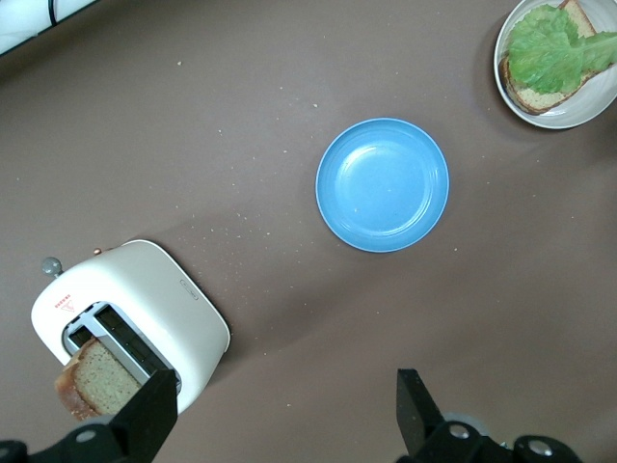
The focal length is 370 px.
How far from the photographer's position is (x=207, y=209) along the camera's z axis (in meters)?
0.579

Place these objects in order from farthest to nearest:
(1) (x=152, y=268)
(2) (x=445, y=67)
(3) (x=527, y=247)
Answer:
1. (3) (x=527, y=247)
2. (2) (x=445, y=67)
3. (1) (x=152, y=268)

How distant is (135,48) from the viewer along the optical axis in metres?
0.537

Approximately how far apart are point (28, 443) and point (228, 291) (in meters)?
0.444

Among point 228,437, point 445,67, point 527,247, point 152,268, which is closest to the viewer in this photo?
point 152,268

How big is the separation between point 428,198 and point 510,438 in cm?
45.2

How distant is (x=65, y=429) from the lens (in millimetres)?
636

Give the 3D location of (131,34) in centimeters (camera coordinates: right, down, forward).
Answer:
(-26.0, -29.0, 53.3)

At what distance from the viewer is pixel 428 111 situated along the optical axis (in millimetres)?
559

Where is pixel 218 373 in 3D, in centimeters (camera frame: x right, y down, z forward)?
(-15.6, 23.1, 62.3)

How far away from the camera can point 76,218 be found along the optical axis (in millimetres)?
577

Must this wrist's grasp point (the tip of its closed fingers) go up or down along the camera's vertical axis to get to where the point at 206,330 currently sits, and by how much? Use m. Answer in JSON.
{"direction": "down", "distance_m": 0.071}

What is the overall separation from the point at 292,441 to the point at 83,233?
48.8 cm

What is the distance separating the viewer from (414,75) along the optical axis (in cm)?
55.0

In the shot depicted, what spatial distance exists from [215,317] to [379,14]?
0.510m

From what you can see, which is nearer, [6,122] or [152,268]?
[152,268]

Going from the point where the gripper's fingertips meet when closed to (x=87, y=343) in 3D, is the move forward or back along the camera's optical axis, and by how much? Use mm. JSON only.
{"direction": "forward", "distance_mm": 271}

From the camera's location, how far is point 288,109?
1.823ft

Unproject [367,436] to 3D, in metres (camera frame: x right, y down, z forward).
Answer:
(0.097, 0.347, 0.643)

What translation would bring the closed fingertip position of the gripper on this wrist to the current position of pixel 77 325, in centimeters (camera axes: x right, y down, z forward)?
(-27.0, 4.5, 27.9)

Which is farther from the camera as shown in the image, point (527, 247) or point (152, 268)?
point (527, 247)

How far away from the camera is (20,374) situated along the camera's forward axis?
24.36 inches

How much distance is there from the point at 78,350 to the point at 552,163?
70.2 centimetres

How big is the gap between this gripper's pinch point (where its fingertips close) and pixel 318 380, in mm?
496

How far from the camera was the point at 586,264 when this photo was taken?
0.599 m

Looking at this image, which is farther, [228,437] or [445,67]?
[228,437]

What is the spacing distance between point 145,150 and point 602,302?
0.769m
